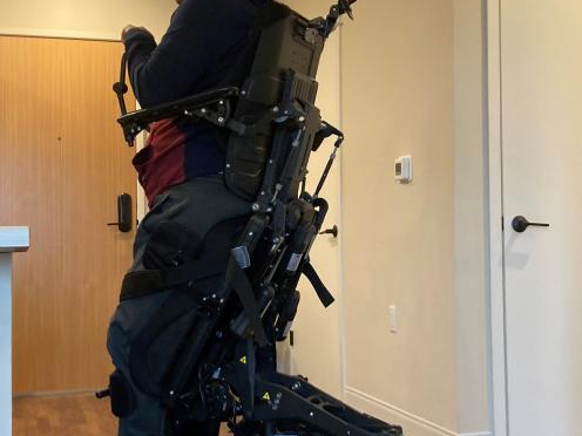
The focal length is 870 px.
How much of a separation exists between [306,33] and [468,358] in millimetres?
1601

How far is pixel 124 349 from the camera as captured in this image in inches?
83.9

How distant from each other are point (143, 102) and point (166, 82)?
3.5 inches

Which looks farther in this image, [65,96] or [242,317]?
[65,96]

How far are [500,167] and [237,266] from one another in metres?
1.64

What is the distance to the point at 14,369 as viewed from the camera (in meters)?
5.01

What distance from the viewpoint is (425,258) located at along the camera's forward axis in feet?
11.5

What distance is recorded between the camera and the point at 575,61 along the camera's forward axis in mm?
3423

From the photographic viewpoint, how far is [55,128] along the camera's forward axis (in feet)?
16.8

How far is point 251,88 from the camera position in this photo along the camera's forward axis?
206cm

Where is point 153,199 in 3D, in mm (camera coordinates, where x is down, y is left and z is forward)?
(-47, 354, 2270)

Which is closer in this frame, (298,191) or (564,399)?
(298,191)

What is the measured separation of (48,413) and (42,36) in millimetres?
2146

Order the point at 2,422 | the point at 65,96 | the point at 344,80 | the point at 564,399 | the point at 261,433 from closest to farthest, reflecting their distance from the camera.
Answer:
the point at 2,422, the point at 261,433, the point at 564,399, the point at 344,80, the point at 65,96

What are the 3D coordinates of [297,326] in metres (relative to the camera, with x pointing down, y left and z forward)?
(0.63, -0.04, 5.07)

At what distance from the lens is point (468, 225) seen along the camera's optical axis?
329cm

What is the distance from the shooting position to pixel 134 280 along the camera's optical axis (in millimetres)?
2133

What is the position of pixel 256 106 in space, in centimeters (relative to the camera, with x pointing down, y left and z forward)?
(-26, 8, 206)

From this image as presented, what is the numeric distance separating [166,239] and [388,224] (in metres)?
1.89

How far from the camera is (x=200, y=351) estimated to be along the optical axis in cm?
205

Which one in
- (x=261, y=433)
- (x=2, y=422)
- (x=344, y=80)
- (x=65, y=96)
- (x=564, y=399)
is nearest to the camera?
(x=2, y=422)

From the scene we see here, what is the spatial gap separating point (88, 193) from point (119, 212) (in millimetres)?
205

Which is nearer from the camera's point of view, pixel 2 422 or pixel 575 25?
pixel 2 422
